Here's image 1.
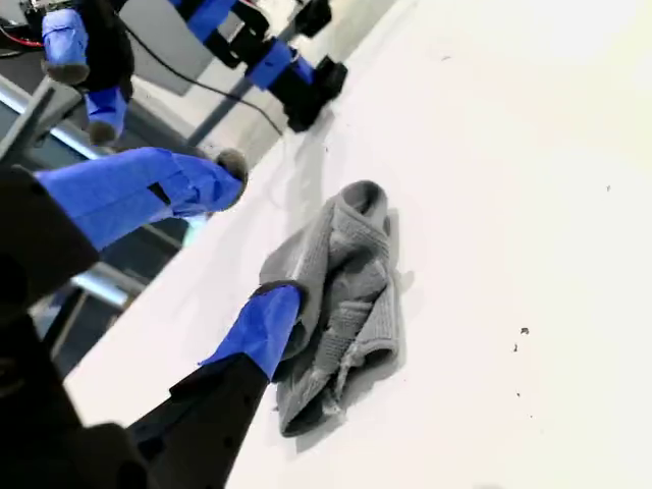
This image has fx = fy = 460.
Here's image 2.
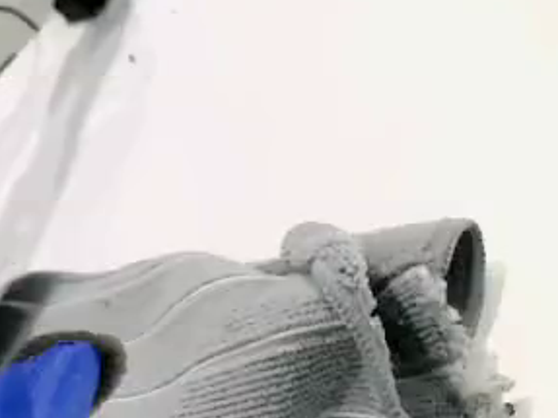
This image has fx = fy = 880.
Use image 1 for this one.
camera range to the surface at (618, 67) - 230 mm.
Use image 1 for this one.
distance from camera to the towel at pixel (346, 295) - 246 mm.
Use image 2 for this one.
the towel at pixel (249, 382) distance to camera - 186 mm.
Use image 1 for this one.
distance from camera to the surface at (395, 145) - 358 mm.
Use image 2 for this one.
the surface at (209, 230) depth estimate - 318 mm.
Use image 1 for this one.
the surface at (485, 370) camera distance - 203 mm.
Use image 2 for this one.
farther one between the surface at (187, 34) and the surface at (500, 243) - The surface at (187, 34).
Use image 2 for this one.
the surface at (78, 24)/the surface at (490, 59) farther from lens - The surface at (78, 24).
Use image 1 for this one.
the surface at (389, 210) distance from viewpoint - 319 mm.
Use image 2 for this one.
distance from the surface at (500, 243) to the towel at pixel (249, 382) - 85 mm.
